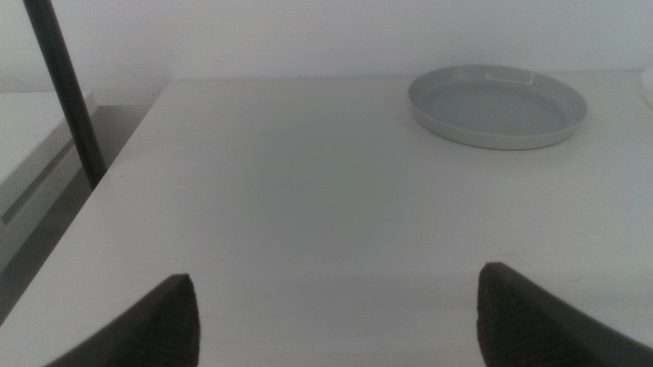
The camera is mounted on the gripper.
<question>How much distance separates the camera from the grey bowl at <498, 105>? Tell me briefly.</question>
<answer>The camera is 0.540 m from the grey bowl at <498, 105>.</answer>
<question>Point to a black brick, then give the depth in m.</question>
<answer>I don't see a black brick.</answer>
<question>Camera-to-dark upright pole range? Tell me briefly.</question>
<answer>It's roughly 0.395 m from the lens.</answer>
